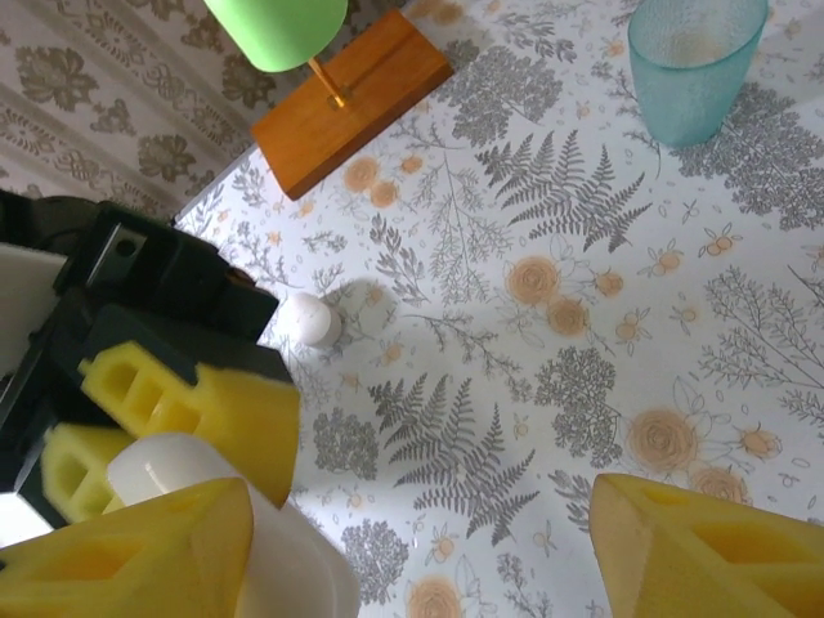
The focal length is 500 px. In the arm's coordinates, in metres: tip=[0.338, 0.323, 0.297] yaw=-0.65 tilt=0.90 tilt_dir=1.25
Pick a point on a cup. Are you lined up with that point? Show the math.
Cup: at (690, 45)
Where the gripper would land, going straight down: (575, 510)
Error right in the image ≈ 0.125 m
Error up in the image ≈ 0.298 m
Image right, in the arm's axes = (cos(yaw), sin(yaw)) = (cos(-0.65), sin(-0.65)) = (0.796, -0.605)
Image up, in the arm's axes = (-sin(yaw), cos(yaw)) = (0.605, 0.796)
Move = error right × image right + error up × image up = 0.125 × (0.796, -0.605) + 0.298 × (0.605, 0.796) = (0.280, 0.162) m
New position = tip + move = (0.338, 0.323) + (0.280, 0.162) = (0.618, 0.485) m
Length of the move = √(0.280² + 0.162²) = 0.323 m
Lined up (within 0.02 m)? 0.323 ≥ 0.02, so no
